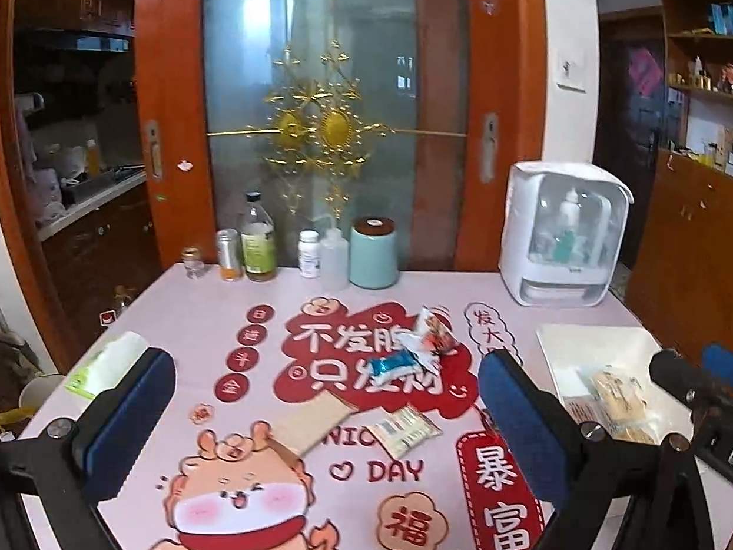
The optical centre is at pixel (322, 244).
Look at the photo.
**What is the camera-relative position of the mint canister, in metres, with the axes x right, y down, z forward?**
(0.107, 0.011, 0.745)

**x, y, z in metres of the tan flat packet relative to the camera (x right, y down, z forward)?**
(-0.007, 0.234, 0.460)

